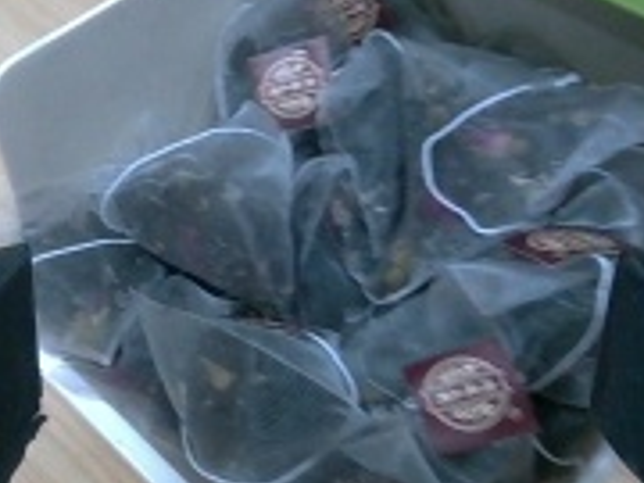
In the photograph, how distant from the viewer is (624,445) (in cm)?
9.7

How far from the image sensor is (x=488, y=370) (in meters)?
0.153

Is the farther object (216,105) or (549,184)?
(216,105)

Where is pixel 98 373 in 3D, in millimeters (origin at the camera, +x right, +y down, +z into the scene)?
(-50, 30, 169)

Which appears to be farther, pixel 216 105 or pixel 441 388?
pixel 216 105

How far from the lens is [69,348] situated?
0.559 feet

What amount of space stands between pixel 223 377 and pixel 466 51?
9.2 cm

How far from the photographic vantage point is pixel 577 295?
0.145 metres

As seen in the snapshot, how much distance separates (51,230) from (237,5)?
0.075 m

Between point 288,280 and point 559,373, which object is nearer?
point 559,373

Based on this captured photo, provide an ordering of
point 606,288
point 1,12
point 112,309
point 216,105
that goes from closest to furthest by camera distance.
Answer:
1. point 606,288
2. point 112,309
3. point 216,105
4. point 1,12

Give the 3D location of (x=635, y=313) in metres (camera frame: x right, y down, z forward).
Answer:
(0.036, 0.008, 0.094)

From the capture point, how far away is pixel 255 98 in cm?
19.4

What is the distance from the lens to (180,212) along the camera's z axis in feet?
0.547

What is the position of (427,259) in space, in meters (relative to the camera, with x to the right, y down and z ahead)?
(0.021, 0.004, 0.165)

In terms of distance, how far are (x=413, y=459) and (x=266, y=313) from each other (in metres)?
0.050

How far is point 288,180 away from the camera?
17.4 cm

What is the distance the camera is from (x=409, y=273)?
6.73 inches

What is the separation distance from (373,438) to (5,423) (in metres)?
0.081

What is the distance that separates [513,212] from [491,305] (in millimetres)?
21

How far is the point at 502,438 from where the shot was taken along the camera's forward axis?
0.485ft

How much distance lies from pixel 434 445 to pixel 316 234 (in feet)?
0.192

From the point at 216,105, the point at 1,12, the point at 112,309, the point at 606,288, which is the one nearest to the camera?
the point at 606,288
